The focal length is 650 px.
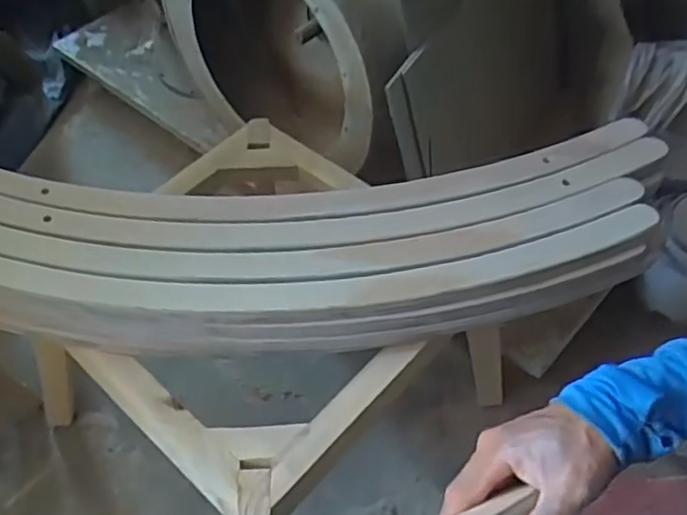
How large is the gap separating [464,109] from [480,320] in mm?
561

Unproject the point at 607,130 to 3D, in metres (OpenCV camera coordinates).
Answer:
(0.349, -0.168, 0.895)

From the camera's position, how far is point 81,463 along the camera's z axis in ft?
3.415

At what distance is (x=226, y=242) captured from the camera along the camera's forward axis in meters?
0.733

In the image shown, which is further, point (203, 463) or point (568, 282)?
point (568, 282)

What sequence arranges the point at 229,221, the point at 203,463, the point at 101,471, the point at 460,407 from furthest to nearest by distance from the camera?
1. the point at 460,407
2. the point at 101,471
3. the point at 229,221
4. the point at 203,463

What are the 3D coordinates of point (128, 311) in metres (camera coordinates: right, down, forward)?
(-0.232, 0.059, 0.678)

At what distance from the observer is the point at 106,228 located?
742 millimetres

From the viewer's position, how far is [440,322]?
73.7 cm

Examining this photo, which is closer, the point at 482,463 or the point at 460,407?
the point at 482,463

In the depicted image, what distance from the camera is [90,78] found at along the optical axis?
5.044ft

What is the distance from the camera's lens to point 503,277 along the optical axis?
0.722 meters

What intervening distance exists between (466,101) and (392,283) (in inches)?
23.49

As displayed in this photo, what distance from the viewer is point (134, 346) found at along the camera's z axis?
2.408 feet

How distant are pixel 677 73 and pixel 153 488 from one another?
3.819 feet

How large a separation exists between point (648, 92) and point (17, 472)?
129.6 cm

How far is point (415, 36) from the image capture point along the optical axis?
42.23 inches

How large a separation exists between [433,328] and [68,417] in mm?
707

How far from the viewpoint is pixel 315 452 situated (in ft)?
2.236

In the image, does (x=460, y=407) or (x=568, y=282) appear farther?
(x=460, y=407)

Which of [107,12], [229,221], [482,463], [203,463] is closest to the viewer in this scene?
[482,463]

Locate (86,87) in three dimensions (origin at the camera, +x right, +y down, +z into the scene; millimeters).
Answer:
(-634, -420, 1555)

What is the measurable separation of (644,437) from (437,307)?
0.288 m
